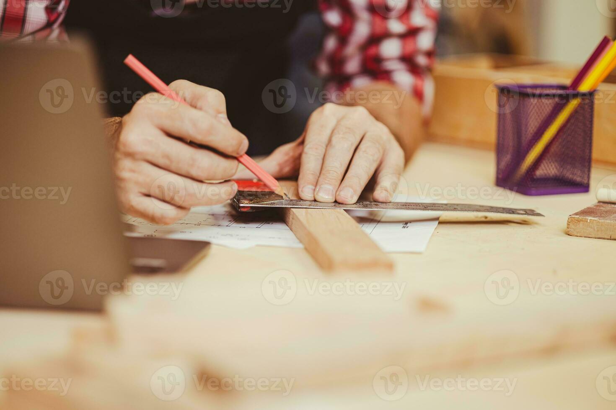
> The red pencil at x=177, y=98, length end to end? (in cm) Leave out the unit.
17.6
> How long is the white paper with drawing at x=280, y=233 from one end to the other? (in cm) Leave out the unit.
26.0
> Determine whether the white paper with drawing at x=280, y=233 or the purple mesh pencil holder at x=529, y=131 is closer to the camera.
white paper with drawing
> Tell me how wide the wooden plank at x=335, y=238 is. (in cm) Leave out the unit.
4.3
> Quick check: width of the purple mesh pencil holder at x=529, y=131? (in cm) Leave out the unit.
9.6
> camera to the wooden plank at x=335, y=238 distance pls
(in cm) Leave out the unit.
65.1
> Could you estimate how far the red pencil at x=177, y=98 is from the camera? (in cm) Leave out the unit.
71.1
